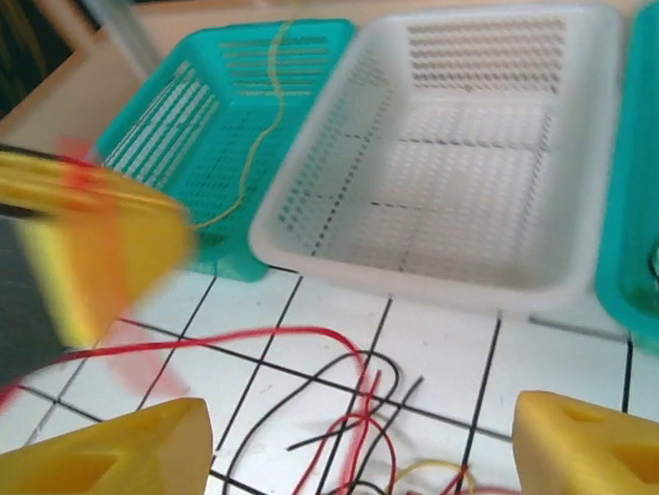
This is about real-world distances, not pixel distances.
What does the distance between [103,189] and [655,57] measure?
509 millimetres

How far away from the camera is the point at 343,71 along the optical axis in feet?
1.69

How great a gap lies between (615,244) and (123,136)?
532mm

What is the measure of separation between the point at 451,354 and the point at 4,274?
1.168 ft

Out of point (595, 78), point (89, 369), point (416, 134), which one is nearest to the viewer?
point (595, 78)

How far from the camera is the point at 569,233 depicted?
0.35m

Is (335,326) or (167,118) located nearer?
(335,326)

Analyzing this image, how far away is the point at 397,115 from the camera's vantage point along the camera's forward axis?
1.932ft

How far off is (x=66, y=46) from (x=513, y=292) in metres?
0.74

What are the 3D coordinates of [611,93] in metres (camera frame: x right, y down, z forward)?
(0.230, -0.125, 0.384)

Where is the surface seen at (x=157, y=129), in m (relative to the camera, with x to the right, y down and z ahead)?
(-0.219, -0.151, 0.629)

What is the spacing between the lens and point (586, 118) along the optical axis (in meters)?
0.41

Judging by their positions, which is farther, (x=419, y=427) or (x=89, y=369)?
(x=89, y=369)

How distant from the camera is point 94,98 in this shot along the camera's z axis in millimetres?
789

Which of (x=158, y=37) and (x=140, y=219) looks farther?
(x=158, y=37)

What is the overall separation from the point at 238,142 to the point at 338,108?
0.21 m

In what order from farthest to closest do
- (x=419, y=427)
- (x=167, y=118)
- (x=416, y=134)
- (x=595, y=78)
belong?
(x=167, y=118), (x=416, y=134), (x=595, y=78), (x=419, y=427)

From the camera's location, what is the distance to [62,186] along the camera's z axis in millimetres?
129

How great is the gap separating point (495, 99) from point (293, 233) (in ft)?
0.98

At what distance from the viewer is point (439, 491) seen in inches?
13.85

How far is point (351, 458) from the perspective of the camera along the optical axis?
38.3cm

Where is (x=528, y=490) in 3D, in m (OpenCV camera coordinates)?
(0.036, 0.043, 0.086)

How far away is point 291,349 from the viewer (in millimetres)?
458
